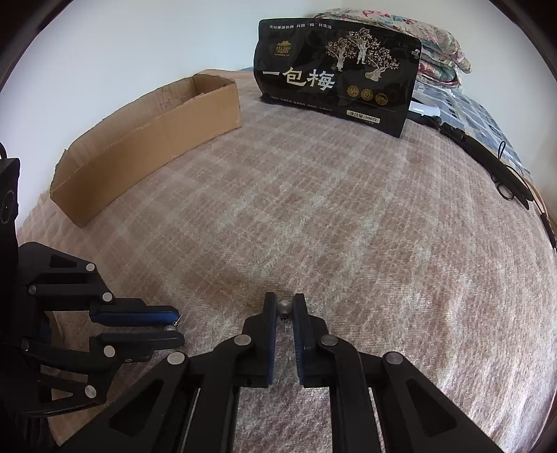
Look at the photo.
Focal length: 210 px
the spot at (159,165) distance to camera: 20.9 cm
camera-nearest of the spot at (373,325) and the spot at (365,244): the spot at (373,325)
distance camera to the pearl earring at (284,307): 12.0 cm
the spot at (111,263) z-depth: 14.6 cm
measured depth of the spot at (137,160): 18.1 cm
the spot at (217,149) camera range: 22.0 cm
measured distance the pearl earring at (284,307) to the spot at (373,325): 5.6 cm
